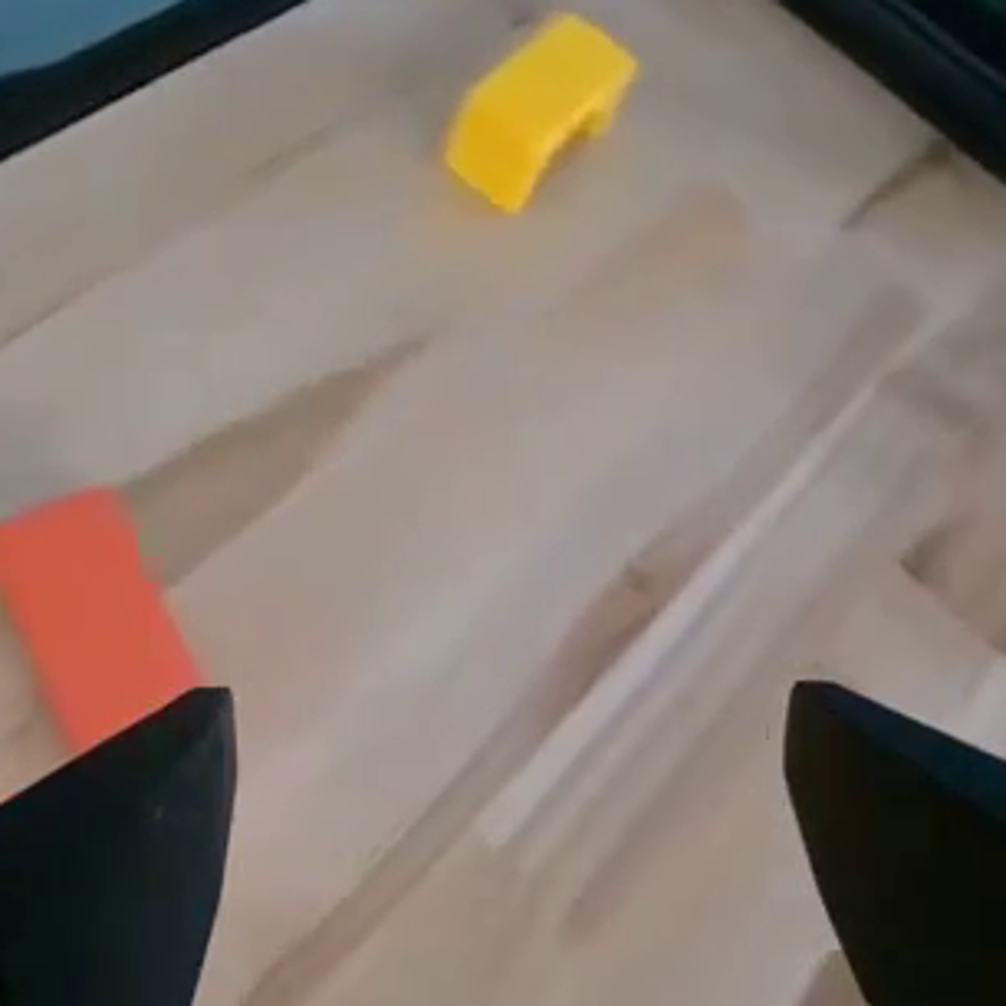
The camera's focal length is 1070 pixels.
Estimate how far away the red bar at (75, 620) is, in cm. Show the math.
Physical span ≈ 3.2 cm
Edge pixels: (20, 646), (158, 583)
Apparent span = √((158 − 20)² + (646 − 583)²) = 152 px
Depth = focal length × physical span ÷ apparent span = 1070 × 3.2 ÷ 152 = 22.5 cm
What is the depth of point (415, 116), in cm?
35.5
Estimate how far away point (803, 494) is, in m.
0.325
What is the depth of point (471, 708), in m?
0.273
